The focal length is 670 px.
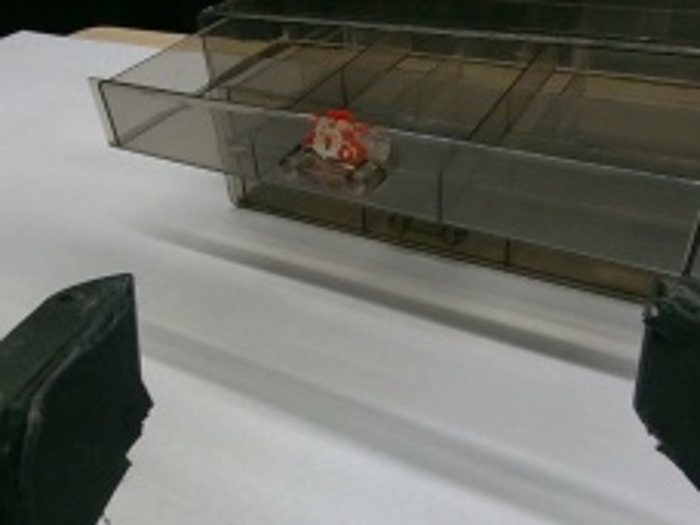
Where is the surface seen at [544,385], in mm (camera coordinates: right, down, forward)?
(71, 45, 244)

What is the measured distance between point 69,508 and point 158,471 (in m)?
0.16

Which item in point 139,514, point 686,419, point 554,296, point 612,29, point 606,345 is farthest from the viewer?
point 612,29

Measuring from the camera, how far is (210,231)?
346 mm

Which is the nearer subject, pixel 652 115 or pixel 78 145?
pixel 652 115

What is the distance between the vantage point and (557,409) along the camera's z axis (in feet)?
0.77

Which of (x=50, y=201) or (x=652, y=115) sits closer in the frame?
(x=652, y=115)

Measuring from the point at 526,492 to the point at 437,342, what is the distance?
7.4 centimetres

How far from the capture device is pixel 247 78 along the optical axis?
0.32 meters

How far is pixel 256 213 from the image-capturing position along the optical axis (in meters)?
0.36

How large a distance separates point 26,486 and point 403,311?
226 millimetres

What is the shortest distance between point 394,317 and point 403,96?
3.65 inches

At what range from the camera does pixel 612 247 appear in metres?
0.19

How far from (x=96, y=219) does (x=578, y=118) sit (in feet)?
0.83

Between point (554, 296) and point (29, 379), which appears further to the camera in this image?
point (554, 296)

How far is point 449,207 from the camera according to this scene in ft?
0.68

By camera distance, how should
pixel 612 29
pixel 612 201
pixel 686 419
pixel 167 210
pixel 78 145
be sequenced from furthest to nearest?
pixel 78 145 > pixel 167 210 > pixel 612 29 > pixel 612 201 > pixel 686 419

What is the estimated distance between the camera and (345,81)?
0.964 ft

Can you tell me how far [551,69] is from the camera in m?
0.25

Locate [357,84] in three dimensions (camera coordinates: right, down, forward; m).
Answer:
(0.003, -0.077, 0.291)

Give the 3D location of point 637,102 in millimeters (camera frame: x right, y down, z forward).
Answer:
(100, -56, 236)

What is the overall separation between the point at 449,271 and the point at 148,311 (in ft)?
0.45

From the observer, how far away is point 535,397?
0.24 m
